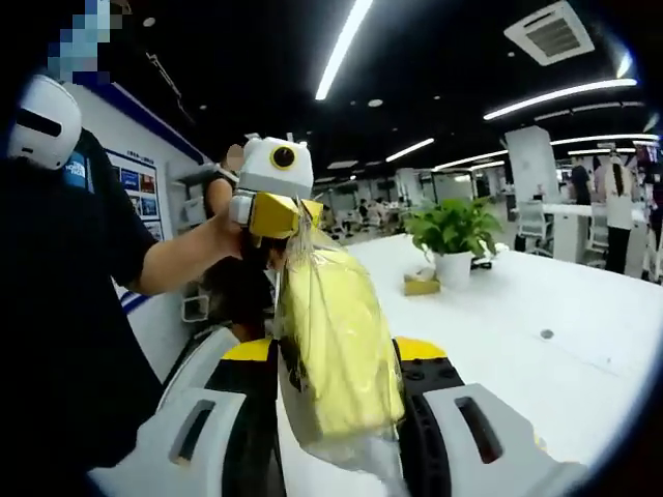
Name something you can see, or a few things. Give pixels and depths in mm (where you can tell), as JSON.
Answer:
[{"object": "white table", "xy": [518, 342]}, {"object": "potted plant", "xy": [453, 233], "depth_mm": 605}, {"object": "yellow silicone block", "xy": [334, 347]}]

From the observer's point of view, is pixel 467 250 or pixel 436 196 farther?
pixel 436 196

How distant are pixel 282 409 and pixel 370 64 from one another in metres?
3.191

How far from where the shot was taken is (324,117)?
327.5 centimetres

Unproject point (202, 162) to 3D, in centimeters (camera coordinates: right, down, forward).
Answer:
(-208.9, -132.6, 288.4)

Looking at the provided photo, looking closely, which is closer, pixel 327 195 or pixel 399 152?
pixel 399 152

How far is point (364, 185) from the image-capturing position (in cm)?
532.1

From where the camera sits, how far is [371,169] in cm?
519.5

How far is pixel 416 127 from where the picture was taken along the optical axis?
3.853 meters

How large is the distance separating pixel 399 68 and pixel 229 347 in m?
3.302

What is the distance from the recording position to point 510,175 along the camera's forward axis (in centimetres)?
367.0

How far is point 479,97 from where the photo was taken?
253.6cm

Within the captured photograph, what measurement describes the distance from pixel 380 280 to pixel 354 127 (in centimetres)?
370.7

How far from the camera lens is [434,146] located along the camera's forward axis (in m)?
4.662

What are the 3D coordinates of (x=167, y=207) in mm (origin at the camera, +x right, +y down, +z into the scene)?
(-1807, -405, 1868)

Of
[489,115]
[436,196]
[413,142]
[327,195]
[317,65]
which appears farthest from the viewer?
[327,195]

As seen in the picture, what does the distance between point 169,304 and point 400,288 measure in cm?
198.7

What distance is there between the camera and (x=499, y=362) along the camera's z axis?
294 millimetres
